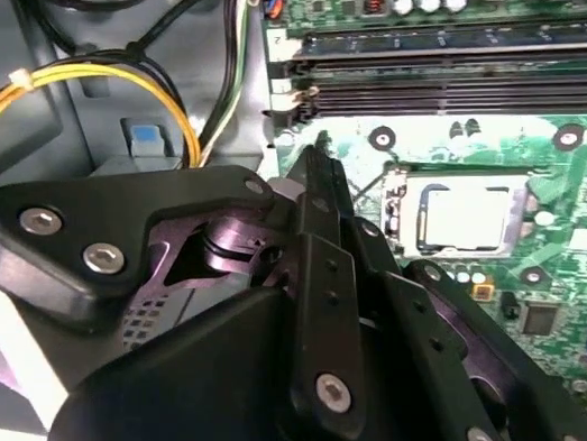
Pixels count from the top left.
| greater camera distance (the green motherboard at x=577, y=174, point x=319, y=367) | the green motherboard at x=577, y=174 |
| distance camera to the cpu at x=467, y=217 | 20.7 cm |
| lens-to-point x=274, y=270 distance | 10.8 cm |
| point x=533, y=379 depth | 9.5 cm |
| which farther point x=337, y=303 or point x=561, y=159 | point x=561, y=159 |
